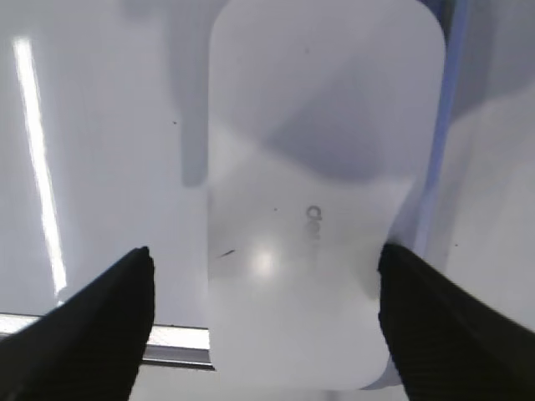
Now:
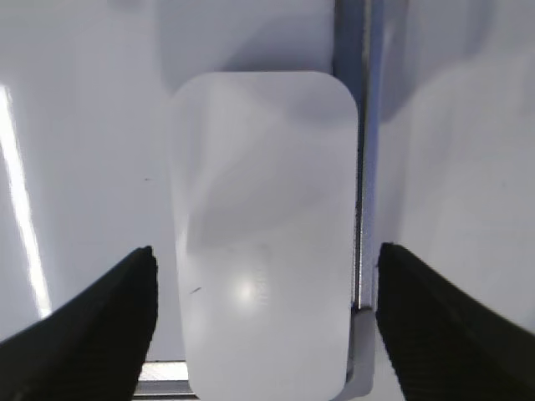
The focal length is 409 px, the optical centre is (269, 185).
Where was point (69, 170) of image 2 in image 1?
[91, 106]
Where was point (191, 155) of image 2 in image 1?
[231, 93]
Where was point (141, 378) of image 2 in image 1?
[156, 343]
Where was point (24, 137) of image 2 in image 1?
[42, 64]
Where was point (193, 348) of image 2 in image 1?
[216, 318]
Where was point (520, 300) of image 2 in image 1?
out of view
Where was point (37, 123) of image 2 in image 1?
[57, 48]
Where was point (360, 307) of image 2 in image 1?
hidden
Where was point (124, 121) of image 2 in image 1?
[156, 53]
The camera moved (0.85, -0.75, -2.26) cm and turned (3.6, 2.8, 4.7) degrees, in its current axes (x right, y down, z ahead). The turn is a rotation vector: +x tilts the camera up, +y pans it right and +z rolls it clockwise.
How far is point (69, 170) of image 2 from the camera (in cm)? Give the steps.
In image 1: (91, 106)
Lens distortion: small
With the camera's turn undone = (91, 106) rotated by (-3.6, -2.8, -4.7) degrees = (63, 147)
Parallax in y = 147 − 170 = -23 px
Pixels from centre = 147 − 185 = -38 px
Depth = (focal length × move down − pixels from centre × move ahead) / parallax = (409 × (-0.75) − (-38) × (-2.26)) / (-23) = (-306.75 − 85.88) / (-23) = -392.63 / (-23) = 17.1 cm
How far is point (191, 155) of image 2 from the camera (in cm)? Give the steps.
In image 1: (231, 93)
Lens distortion: small
With the camera's turn undone = (231, 93) rotated by (-3.6, -2.8, -4.7) degrees = (205, 123)
Parallax in y = 123 − 155 = -32 px
Pixels from centre = 123 − 185 = -62 px
Depth = (focal length × move down − pixels from centre × move ahead) / parallax = (409 × (-0.75) − (-62) × (-2.26)) / (-32) = (-306.75 − 140.12) / (-32) = -446.87 / (-32) = 14.0 cm
